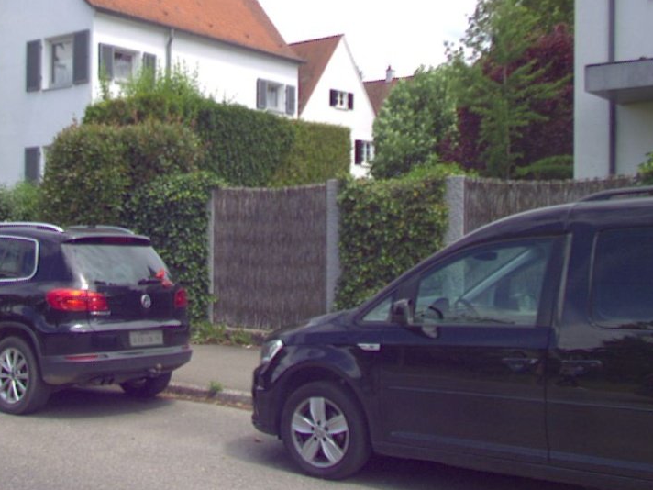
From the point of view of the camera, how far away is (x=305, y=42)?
51170 mm

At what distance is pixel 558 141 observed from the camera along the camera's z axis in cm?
2477

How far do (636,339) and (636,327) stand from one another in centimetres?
7

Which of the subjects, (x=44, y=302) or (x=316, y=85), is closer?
(x=44, y=302)

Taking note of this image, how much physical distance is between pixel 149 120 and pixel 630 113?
874 centimetres

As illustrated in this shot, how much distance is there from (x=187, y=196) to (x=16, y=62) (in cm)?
1422

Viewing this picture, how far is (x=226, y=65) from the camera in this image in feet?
88.9

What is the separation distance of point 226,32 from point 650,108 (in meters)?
14.5

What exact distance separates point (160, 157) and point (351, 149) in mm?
6359

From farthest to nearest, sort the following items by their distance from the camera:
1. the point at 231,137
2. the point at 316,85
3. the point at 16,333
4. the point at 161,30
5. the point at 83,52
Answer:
the point at 316,85
the point at 161,30
the point at 83,52
the point at 231,137
the point at 16,333

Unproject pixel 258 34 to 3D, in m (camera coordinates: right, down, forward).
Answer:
(-2.25, -6.64, 29.45)

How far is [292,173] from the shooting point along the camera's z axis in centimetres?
1662

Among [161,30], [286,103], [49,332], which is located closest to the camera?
[49,332]

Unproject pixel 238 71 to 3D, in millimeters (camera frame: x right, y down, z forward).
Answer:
(-2693, -5148, 27579)

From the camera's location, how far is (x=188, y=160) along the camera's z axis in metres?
13.1

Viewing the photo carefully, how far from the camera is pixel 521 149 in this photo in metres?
25.7

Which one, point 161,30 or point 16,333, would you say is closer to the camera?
point 16,333

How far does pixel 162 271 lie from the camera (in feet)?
27.1

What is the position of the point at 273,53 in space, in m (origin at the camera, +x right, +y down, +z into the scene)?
(-1.72, -5.94, 29.05)

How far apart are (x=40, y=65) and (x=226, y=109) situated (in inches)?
434

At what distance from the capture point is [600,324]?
5.18 meters

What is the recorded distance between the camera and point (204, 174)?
12.4 meters
